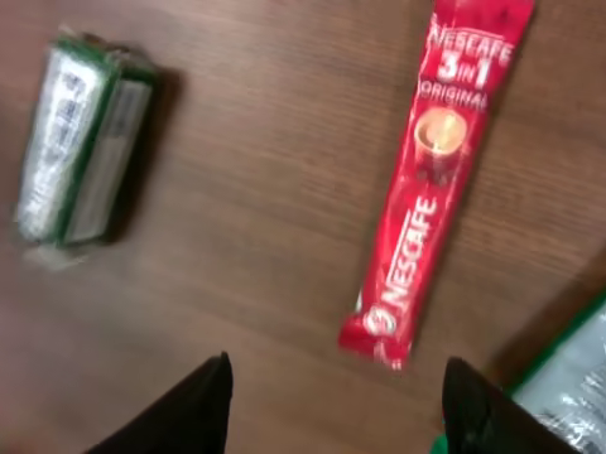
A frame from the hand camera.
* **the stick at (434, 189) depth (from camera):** 6.1 inches
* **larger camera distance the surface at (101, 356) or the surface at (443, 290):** the surface at (101, 356)
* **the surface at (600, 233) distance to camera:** 5.9 inches
